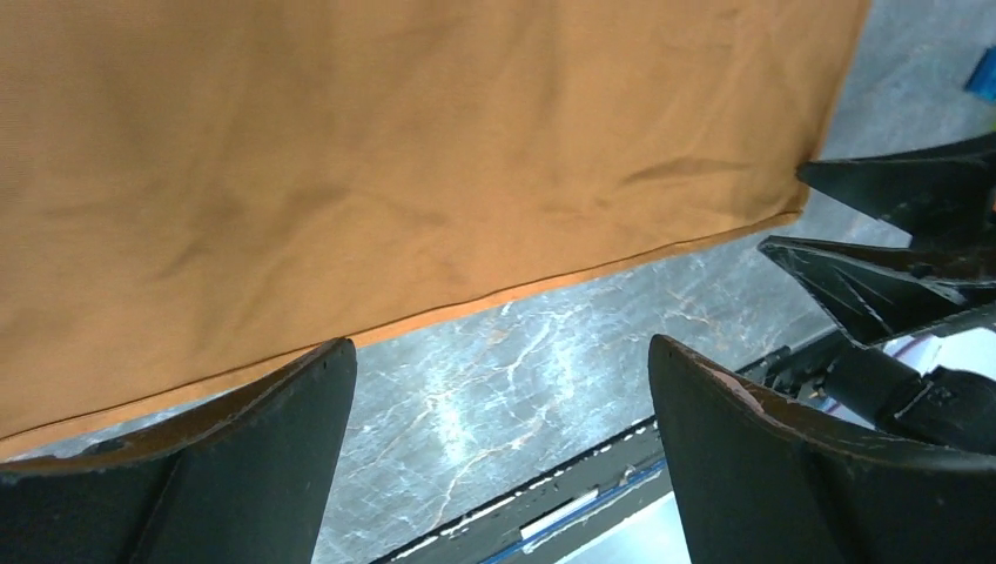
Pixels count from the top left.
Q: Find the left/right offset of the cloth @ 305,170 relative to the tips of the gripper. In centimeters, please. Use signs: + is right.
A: -6.7
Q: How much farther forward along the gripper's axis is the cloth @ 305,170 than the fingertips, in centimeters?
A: 6.2
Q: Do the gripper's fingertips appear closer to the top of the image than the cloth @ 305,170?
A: no
